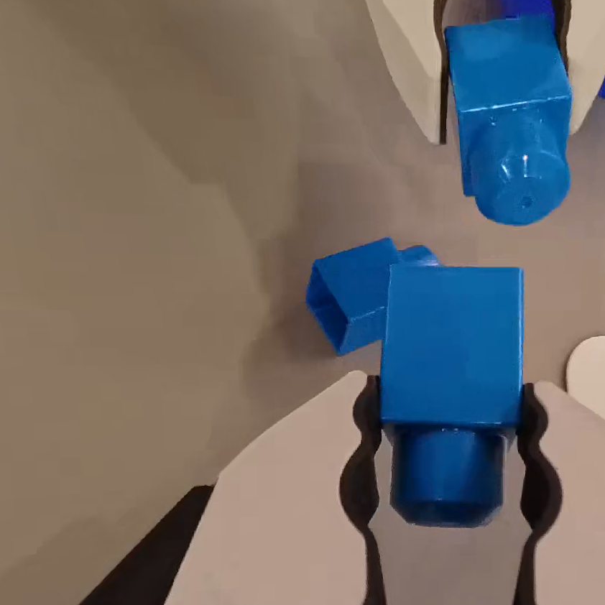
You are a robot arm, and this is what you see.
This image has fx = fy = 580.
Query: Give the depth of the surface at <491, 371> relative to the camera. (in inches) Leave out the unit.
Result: 4.7
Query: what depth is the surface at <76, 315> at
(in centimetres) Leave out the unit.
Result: 26.2
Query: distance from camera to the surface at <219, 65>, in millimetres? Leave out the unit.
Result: 346
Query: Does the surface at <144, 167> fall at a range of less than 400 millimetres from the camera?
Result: Yes.
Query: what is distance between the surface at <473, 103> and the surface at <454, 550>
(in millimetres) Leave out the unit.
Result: 168
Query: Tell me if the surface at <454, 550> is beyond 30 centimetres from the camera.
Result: No.
